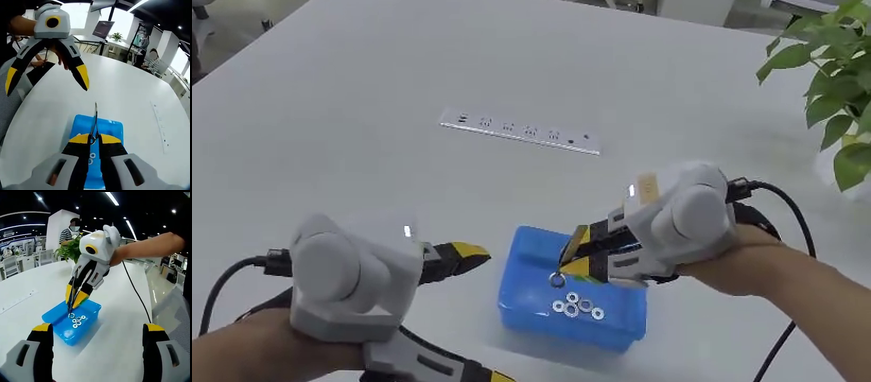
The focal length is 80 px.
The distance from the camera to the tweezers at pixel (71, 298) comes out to one hundred ninety-three millimetres.
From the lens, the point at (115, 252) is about two hundred twelve millimetres away.
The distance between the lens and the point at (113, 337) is two hundred twenty-five millimetres.
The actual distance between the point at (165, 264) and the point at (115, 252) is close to six thousand seventy-five millimetres.
